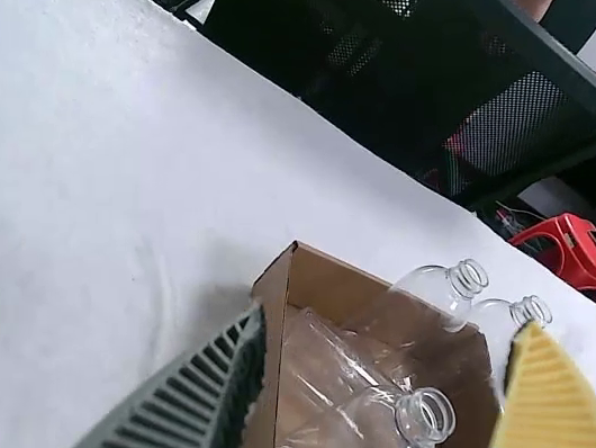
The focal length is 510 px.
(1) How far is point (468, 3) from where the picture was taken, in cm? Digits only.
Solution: 44.3
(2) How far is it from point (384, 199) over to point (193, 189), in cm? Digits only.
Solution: 19.6
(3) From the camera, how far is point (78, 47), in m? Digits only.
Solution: 0.357
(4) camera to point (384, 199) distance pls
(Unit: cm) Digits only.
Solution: 46.5
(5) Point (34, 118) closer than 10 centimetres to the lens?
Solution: nope
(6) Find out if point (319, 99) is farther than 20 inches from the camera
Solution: yep
